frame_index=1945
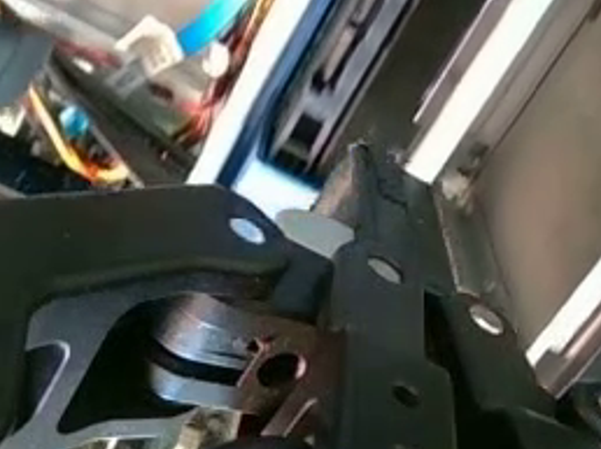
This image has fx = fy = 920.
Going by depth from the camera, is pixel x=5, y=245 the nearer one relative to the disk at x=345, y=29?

Yes.

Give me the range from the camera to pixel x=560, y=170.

Approximately 282 millimetres.

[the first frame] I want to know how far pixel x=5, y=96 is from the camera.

Approximately 126 millimetres.

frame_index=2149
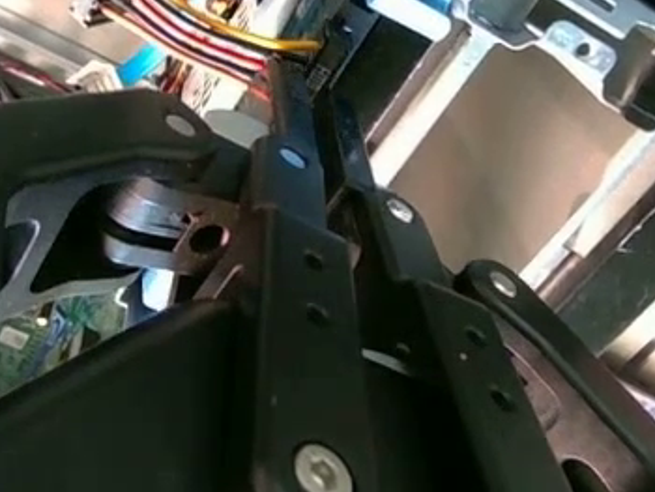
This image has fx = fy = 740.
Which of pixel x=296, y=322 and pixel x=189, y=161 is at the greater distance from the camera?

Pixel x=189, y=161.

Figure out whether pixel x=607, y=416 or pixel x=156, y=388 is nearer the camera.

Pixel x=156, y=388.

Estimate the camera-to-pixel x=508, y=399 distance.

Approximately 90 millimetres.

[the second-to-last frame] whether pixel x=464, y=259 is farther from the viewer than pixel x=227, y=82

Yes.

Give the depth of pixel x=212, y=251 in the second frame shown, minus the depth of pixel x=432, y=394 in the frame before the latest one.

20 millimetres.

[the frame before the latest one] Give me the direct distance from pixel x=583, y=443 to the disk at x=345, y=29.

Approximately 103 millimetres.

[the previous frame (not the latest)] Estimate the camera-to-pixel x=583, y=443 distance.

Approximately 101 millimetres.

